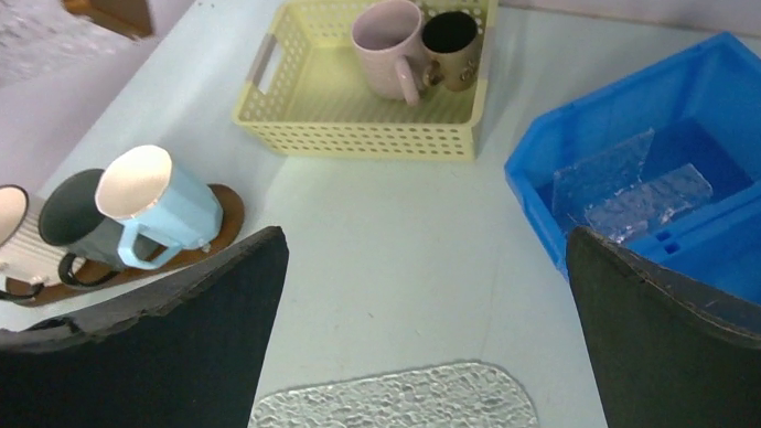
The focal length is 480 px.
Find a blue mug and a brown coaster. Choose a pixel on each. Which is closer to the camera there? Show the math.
Blue mug: at (151, 195), depth ≈ 47.5 cm
Brown coaster: at (53, 293), depth ≈ 55.1 cm
Compare the depths: 47.5 < 55.1
Answer: blue mug
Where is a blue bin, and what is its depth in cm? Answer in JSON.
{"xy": [736, 124], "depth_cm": 46.3}
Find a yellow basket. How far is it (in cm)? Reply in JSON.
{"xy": [430, 131], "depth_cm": 50.4}
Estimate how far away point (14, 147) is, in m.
0.682
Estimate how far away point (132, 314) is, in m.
0.079
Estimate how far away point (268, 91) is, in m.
0.612
